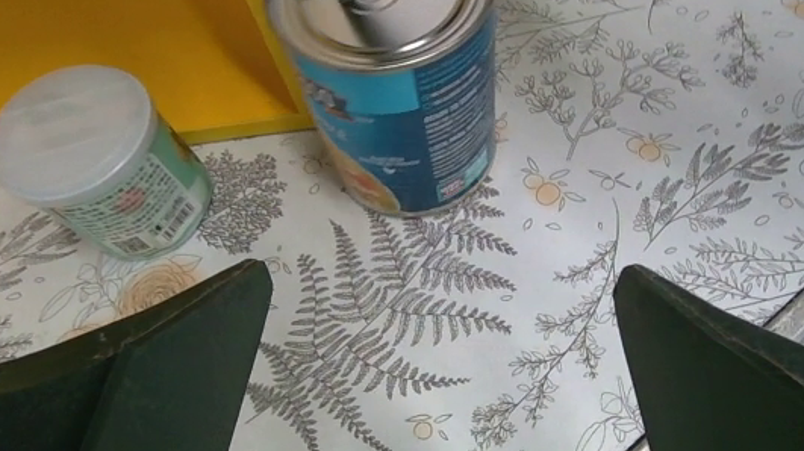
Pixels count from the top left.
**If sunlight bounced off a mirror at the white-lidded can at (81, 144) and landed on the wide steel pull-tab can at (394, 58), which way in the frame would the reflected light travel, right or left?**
right

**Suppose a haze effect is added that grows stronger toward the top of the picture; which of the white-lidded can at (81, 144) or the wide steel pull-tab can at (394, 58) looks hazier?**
the wide steel pull-tab can

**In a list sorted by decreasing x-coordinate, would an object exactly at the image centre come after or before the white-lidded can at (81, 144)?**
before

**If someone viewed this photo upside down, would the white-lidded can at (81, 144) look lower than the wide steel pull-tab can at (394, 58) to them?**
no

